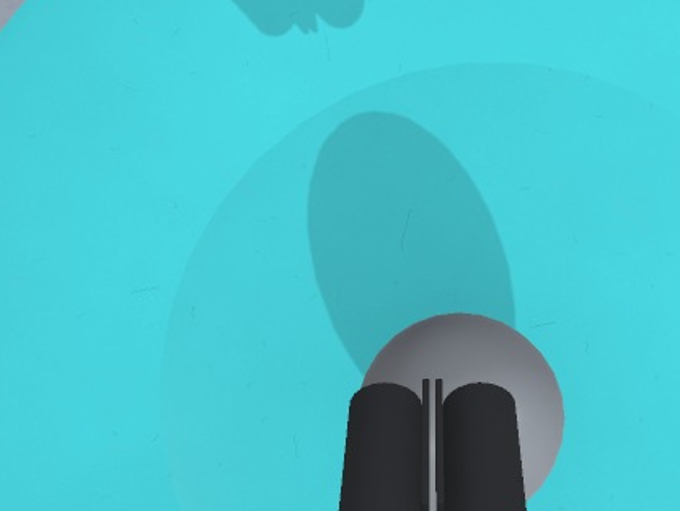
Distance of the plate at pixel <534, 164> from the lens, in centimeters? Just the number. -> 18.5
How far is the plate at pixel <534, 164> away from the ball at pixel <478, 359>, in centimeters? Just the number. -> 5.7
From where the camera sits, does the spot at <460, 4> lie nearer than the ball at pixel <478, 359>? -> no
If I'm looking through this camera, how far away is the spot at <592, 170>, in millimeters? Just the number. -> 183
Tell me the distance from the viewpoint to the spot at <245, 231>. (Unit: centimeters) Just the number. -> 19.2
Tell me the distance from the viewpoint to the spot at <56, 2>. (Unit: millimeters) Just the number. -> 184
